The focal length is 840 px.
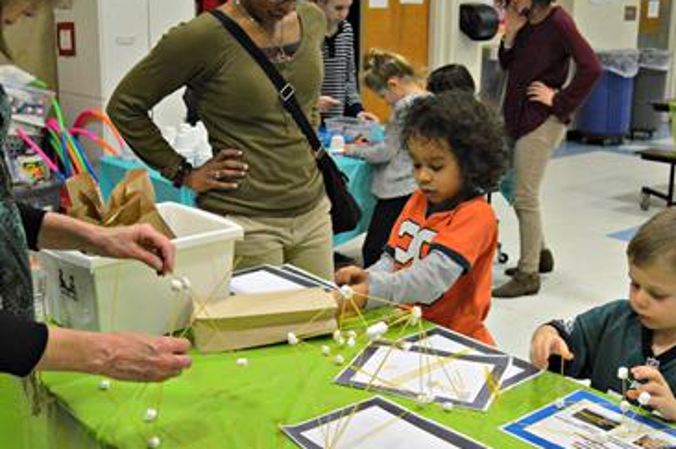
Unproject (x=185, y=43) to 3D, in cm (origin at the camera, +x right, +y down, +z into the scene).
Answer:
(-37, -44, 205)

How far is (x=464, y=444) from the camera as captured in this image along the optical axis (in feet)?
4.42

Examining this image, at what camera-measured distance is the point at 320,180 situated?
233 cm

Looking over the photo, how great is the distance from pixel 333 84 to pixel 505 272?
1430 mm

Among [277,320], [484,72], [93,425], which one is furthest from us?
[484,72]

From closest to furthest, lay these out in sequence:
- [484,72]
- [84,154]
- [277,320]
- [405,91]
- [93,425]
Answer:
1. [93,425]
2. [277,320]
3. [405,91]
4. [84,154]
5. [484,72]

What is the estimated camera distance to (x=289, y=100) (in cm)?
214

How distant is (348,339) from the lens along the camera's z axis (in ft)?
5.75

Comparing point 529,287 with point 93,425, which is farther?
point 529,287

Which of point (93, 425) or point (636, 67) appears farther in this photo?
point (636, 67)

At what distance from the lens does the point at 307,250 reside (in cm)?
231

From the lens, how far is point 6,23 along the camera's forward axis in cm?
109

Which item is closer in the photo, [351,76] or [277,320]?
[277,320]

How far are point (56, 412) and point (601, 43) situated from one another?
8.44 metres

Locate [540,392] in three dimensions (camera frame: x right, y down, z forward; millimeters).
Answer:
(365, 303, 1536)

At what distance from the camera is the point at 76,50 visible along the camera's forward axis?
15.2 feet

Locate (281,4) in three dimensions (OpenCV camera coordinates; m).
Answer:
(-0.14, -0.54, 2.05)

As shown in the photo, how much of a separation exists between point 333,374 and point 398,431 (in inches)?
9.8

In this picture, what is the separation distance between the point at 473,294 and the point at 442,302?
0.08 m

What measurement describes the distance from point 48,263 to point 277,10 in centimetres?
82

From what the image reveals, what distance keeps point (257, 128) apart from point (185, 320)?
588 millimetres

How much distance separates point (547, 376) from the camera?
5.25 feet

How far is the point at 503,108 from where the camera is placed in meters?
4.31
